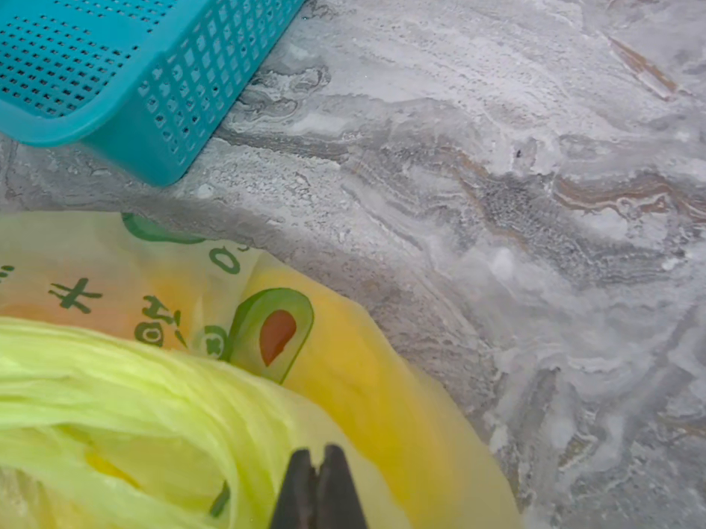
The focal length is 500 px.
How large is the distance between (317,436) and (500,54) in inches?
10.34

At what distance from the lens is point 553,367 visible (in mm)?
238

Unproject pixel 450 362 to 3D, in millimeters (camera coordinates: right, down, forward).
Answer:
(44, 40, 246)

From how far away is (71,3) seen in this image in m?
0.40

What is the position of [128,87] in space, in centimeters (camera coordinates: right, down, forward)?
(-9.7, -7.2, 20.2)

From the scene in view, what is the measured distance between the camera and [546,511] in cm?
21.9

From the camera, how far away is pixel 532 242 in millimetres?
260

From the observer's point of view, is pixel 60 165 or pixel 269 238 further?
pixel 60 165

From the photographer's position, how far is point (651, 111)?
276 millimetres

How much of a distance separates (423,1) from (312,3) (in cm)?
8.2

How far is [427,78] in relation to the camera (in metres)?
0.31

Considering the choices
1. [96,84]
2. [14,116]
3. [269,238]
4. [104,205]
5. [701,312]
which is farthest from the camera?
[96,84]

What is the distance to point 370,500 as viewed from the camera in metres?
0.12

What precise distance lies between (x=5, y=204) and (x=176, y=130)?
0.16 m

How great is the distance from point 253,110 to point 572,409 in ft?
0.78

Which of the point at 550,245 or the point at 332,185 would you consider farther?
the point at 332,185

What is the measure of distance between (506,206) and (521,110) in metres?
0.06

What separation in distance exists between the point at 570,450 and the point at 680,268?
9.4 cm

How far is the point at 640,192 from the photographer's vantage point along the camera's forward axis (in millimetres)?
261

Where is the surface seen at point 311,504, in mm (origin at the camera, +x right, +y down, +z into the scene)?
(-7, 34, 82)

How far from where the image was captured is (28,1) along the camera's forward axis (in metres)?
0.41

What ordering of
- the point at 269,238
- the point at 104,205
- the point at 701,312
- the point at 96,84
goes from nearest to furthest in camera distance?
the point at 701,312 < the point at 269,238 < the point at 104,205 < the point at 96,84
